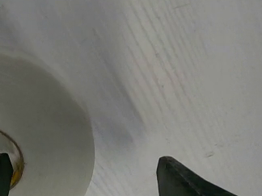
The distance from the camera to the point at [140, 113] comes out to 0.16 meters.
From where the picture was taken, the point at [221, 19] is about 0.15 meters away.
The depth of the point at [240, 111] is 0.17 meters.
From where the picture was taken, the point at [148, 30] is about 0.14 meters away.
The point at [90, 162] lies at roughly 0.16 meters from the camera.
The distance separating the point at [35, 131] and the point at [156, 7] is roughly 0.08 meters.
